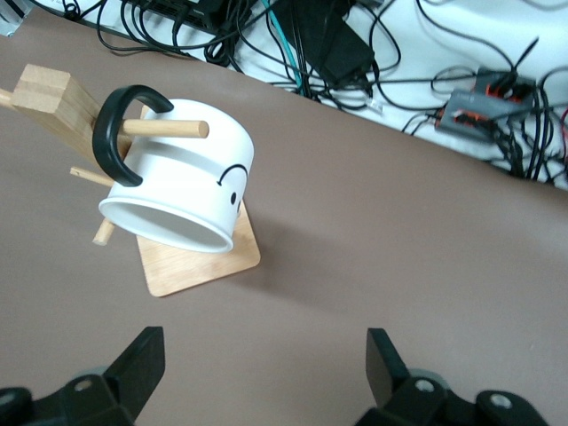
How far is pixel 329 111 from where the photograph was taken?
1.817ft

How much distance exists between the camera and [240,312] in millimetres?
476

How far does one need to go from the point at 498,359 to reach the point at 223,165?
0.468 meters

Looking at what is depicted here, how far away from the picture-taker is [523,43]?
602mm

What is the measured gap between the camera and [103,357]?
458mm

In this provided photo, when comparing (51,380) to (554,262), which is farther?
(554,262)

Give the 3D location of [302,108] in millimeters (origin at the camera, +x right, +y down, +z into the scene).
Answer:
(25, -174, 553)

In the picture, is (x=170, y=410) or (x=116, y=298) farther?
(x=116, y=298)

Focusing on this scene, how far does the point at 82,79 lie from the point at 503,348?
2.489ft

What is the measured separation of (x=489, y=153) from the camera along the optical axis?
0.550 m

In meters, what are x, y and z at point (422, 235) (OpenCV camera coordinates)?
(0.202, 0.028, 0.509)

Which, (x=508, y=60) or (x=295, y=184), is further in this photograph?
(x=508, y=60)

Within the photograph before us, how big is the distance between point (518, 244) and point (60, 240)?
0.675 m

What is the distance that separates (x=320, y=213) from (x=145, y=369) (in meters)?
0.402

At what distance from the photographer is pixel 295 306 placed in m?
0.480

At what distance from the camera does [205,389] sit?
0.451 m

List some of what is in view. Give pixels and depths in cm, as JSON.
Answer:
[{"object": "cup", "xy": [181, 191], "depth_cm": 21.6}]

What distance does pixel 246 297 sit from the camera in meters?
0.482
